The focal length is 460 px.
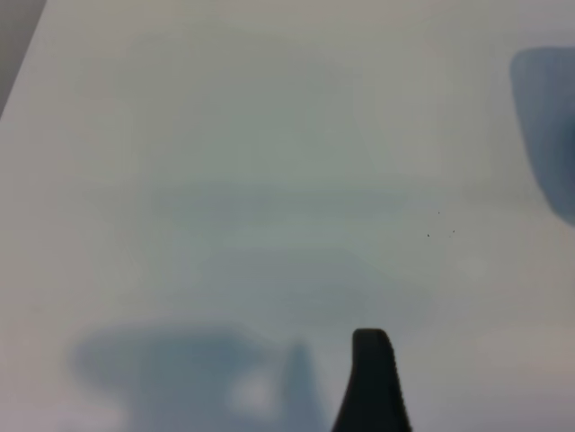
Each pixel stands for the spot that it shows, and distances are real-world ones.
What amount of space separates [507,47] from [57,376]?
45.1 cm

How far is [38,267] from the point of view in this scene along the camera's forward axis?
0.322 meters

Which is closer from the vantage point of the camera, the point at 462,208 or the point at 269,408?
the point at 269,408

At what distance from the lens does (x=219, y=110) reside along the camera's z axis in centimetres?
39.6

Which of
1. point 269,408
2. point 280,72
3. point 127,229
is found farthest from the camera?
point 280,72

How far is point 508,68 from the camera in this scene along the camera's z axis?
0.421 m

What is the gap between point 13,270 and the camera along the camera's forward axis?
1.052 ft

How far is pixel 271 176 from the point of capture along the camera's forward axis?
1.183 ft

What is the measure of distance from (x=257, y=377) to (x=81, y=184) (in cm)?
19.9

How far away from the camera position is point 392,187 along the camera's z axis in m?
0.355

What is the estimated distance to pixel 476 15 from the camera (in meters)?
0.460

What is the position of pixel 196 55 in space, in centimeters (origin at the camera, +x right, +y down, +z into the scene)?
(-9.0, -13.7, 43.1)

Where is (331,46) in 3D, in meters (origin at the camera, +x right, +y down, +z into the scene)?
(0.036, -0.148, 0.437)

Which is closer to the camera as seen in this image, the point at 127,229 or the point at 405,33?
the point at 127,229

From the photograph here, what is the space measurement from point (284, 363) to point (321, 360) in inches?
0.90

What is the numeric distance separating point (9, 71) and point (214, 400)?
1.133 ft

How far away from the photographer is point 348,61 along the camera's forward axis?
1.400 feet

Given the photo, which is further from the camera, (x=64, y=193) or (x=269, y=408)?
(x=64, y=193)

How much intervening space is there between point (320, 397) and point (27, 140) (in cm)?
30.3

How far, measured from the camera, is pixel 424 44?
0.438m

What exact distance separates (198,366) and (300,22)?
330 millimetres

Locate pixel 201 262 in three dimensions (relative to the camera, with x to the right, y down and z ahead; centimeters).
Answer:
(-6.4, 4.0, 32.3)

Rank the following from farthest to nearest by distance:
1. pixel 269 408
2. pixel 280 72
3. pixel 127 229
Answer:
pixel 280 72
pixel 127 229
pixel 269 408
